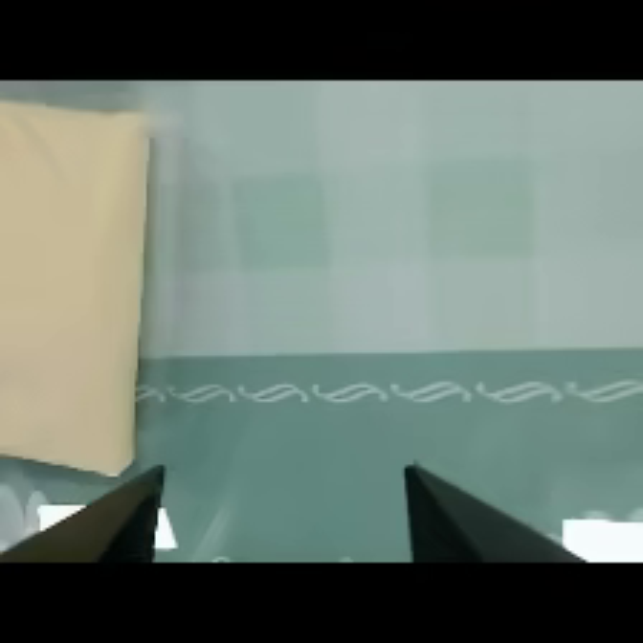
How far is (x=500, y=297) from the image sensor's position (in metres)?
0.27

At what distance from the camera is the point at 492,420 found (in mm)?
280

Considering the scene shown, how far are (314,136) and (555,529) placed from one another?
0.645 ft

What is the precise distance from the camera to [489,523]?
151 millimetres

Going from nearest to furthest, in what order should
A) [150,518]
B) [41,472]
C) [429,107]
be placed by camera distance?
[150,518] → [429,107] → [41,472]

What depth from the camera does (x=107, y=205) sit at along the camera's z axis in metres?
0.28

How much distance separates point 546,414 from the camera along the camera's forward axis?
0.27m

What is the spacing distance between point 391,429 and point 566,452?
2.86 inches

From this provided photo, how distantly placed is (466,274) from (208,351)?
0.12 meters

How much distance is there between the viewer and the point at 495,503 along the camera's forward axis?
11.40 inches

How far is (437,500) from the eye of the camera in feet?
0.55

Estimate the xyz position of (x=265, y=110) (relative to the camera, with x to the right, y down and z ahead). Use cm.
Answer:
(-0.6, -10.0, 26.6)

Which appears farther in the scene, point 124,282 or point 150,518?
point 124,282

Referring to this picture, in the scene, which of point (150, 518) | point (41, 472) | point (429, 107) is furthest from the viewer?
point (41, 472)

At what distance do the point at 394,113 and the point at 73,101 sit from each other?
0.447 feet

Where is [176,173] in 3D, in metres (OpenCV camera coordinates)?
(-0.044, -0.079, 0.280)

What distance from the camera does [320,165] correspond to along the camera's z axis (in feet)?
0.88

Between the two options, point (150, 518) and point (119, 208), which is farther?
point (119, 208)

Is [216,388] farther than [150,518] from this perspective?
Yes

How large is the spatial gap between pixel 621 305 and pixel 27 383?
0.847ft

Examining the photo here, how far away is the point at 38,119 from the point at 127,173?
44 mm

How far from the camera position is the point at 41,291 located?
11.58 inches

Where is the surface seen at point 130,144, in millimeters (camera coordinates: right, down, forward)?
(-61, -88, 271)
